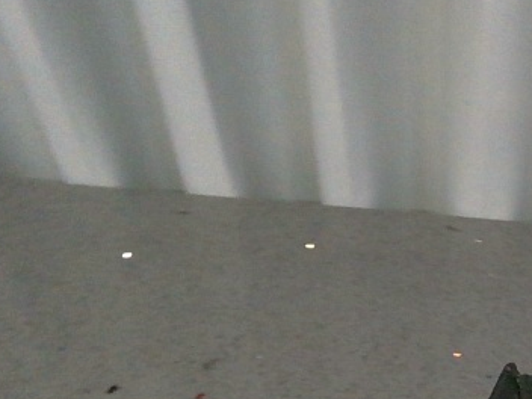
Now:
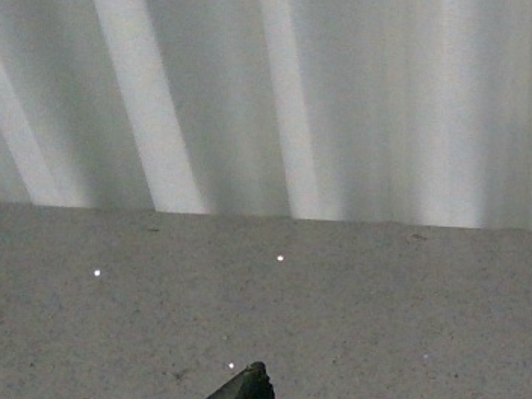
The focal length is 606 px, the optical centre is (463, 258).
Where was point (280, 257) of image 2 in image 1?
[310, 245]
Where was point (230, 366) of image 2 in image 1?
[258, 358]
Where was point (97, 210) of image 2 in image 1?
[127, 191]
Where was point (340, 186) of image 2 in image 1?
[372, 174]
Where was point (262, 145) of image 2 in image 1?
[294, 130]
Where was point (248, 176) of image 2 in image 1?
[279, 160]
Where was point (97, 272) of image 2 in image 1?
[127, 255]
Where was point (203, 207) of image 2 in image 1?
[233, 191]
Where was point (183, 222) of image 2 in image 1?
[213, 206]
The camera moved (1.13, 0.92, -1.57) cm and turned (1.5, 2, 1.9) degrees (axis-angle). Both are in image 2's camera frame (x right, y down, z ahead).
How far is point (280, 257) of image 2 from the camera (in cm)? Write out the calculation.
In image 1: (310, 245)
Lens distortion: small
With the camera's turn undone = (310, 245) rotated by (-1.5, -2, -1.9) degrees = (287, 266)
Parallax in y = 266 - 257 = 9 px, too small to triangulate
Depth by eye: about 59.5 cm
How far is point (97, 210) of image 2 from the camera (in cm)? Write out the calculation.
In image 1: (127, 191)
Lens distortion: small
With the camera's turn undone = (127, 191) rotated by (-1.5, -2, -1.9) degrees = (98, 218)
Parallax in y = 218 - 210 = 8 px, too small to triangulate
Depth by eye: about 66.4 cm
